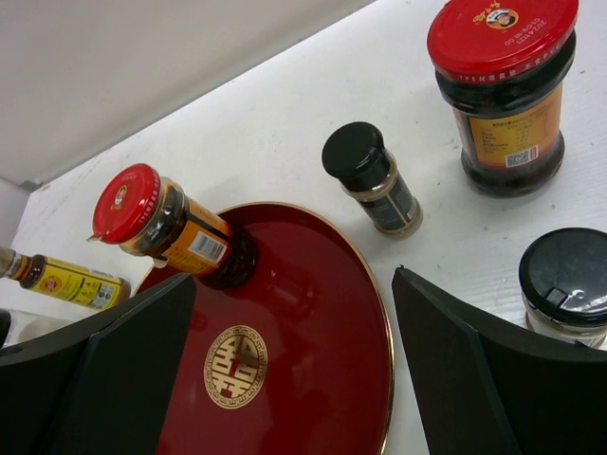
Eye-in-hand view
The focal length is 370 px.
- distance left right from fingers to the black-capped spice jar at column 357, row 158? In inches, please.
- I'd say 1.5 in to the right.
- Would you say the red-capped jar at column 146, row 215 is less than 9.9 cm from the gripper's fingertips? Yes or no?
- No.
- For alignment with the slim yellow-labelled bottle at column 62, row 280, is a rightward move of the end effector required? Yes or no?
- No.
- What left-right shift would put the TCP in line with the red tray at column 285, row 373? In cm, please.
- Close to 1.0 cm to the left.
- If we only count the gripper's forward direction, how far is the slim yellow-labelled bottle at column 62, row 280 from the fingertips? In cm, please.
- 12.8 cm forward.
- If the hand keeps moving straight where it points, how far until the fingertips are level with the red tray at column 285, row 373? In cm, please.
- That'd be 2.4 cm.
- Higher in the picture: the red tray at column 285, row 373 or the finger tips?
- The finger tips are higher in the picture.
